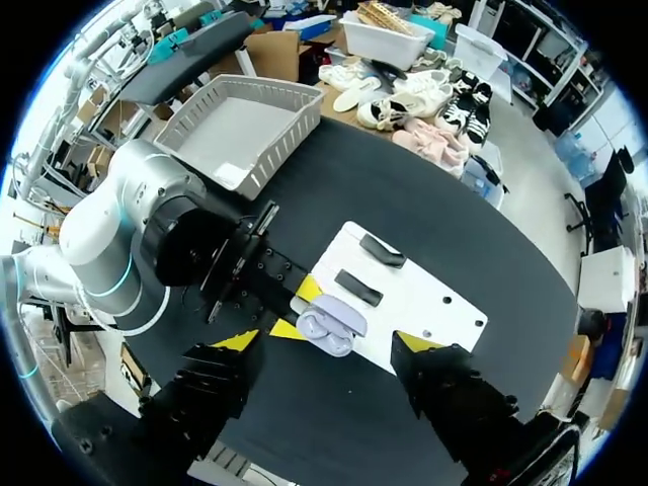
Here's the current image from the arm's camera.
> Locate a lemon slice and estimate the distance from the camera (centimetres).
lemon slice not visible
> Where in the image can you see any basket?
x=237, y=127
